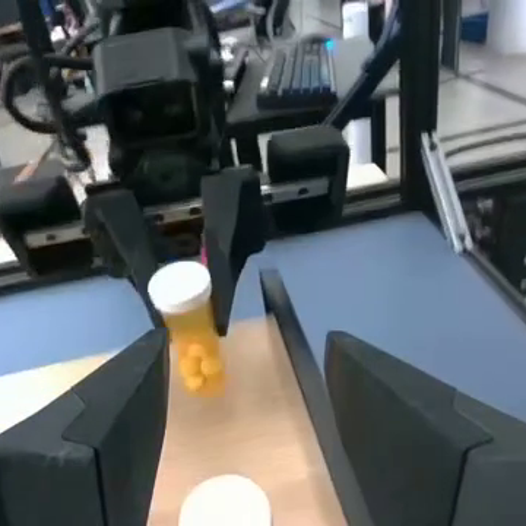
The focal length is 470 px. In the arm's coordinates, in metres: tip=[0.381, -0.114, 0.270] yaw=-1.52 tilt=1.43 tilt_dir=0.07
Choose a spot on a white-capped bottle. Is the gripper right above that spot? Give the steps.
White-capped bottle: pixel (224, 501)
Where the gripper would land: (273, 502)
Gap right in the image ≈ -0.014 m
Gap up in the image ≈ 0.002 m
Image right, in the arm's axes = (cos(yaw), sin(yaw)) = (cos(-1.52), sin(-1.52)) = (0.051, -0.999)
Image up, in the arm's axes = (-sin(yaw), cos(yaw)) = (0.999, 0.051)
Move = gap right × image right + gap up × image up = -0.014 × (0.051, -0.999) + 0.002 × (0.999, 0.051) = (0.001, 0.014) m
Target = tip + move = (0.381, -0.114) + (0.001, 0.014) = (0.382, -0.100) m
Distance to move = √(0.001² + 0.014²) = 0.014 m
Lined up (within 0.02 m)? 0.014 < 0.02, so yes
